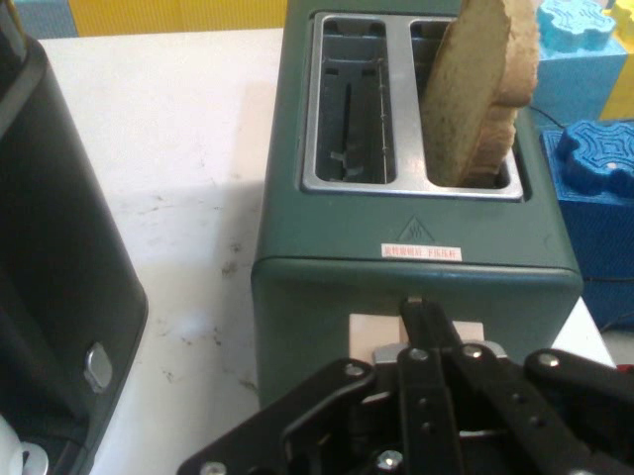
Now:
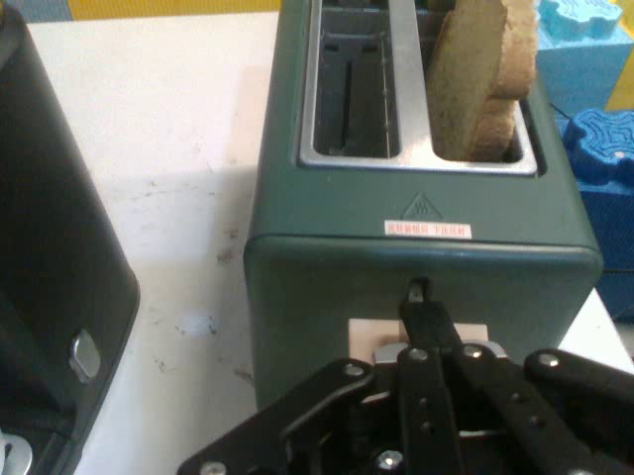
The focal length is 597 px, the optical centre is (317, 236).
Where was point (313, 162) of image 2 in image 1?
[315, 188]
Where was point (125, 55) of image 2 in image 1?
[131, 72]
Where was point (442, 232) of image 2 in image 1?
[434, 254]
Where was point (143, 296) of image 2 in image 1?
[150, 309]
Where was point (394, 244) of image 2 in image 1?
[391, 266]
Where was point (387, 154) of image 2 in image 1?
[384, 179]
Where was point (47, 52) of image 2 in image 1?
[55, 69]
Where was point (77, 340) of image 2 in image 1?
[91, 353]
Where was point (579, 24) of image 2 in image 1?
[573, 35]
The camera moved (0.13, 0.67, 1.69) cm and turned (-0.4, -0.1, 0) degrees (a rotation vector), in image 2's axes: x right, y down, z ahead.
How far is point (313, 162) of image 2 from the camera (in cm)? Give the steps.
In image 1: (315, 188)
Lens distortion: small
Without the rotation = (315, 188) rotated by (0.4, 0.1, 0) degrees = (316, 184)
Parallax in y = 184 - 162 = 22 px
Pixels from centre = 184 - 236 = -52 px
Depth = (focal length * move down - pixels from centre * move ahead) / parallax = (597 * 0.67 - (-52) * 1.69) / 22 = (399.99 - (-87.88)) / 22 = 487.87 / 22 = 22.2 cm
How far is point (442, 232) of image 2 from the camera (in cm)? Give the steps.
In image 1: (434, 254)
Lens distortion: small
Without the rotation = (434, 254) rotated by (0.4, 0.1, 0) degrees = (435, 250)
Parallax in y = 250 - 232 = 18 px
Pixels from centre = 250 - 236 = 14 px
Depth = (focal length * move down - pixels from centre * move ahead) / parallax = (597 * 0.67 - 14 * 1.69) / 18 = (399.99 - 23.66) / 18 = 376.33 / 18 = 20.9 cm
